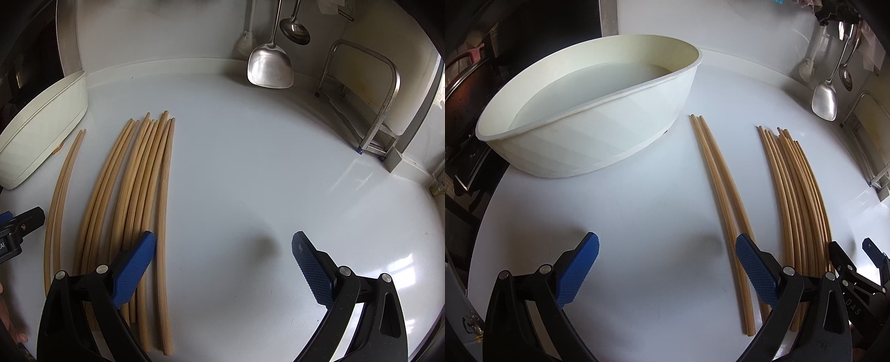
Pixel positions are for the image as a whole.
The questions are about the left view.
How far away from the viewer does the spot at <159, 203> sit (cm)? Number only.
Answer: 13.4
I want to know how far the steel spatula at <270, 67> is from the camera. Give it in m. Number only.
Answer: 0.255
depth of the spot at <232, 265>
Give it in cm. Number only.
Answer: 11.2
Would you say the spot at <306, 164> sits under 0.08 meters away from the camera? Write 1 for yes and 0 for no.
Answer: 0
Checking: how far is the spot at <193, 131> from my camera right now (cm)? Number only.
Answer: 19.3
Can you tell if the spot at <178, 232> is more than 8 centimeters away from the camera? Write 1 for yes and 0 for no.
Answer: 1
